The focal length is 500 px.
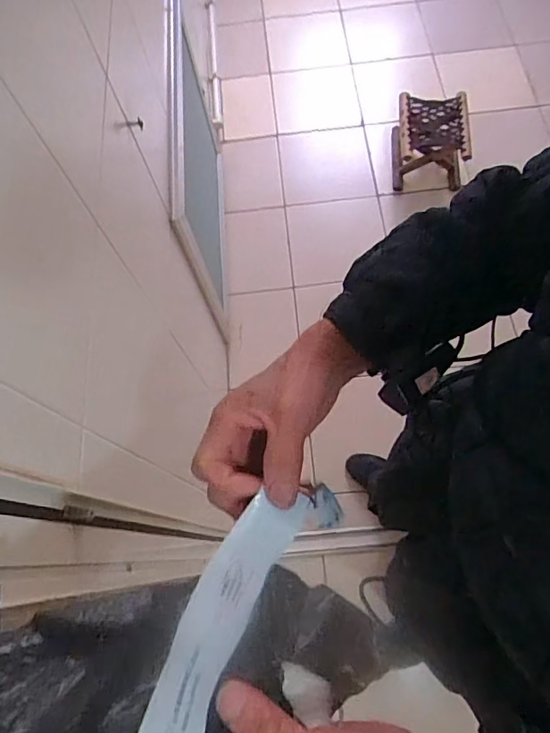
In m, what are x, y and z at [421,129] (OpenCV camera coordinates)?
(0.487, -0.787, 1.621)

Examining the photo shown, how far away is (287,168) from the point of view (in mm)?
1803

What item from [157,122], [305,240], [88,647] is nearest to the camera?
[88,647]

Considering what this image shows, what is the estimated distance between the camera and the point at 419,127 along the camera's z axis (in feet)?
5.312

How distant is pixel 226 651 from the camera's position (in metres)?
0.296

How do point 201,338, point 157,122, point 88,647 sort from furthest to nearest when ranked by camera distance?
point 201,338
point 157,122
point 88,647

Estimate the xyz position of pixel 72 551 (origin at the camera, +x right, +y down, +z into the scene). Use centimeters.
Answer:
(-17.9, 16.3, 45.6)

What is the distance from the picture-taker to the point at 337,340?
37.8 centimetres

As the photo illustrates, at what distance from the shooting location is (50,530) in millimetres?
424

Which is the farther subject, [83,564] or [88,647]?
[83,564]

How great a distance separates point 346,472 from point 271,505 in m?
1.145

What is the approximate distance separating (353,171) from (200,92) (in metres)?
0.591

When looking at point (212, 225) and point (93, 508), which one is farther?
point (212, 225)

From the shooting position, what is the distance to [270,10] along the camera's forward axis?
7.639 feet

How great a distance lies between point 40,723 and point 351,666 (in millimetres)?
192

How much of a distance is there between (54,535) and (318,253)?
146.0cm

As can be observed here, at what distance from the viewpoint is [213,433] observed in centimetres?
33.7

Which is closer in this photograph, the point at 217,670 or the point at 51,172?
the point at 217,670

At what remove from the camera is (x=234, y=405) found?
0.343 metres

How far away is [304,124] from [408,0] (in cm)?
65.0

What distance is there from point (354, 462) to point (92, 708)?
4.000 ft

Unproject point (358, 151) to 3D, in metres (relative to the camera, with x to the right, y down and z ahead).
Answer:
(0.308, -0.793, 1.807)

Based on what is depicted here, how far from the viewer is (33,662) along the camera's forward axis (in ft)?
0.841
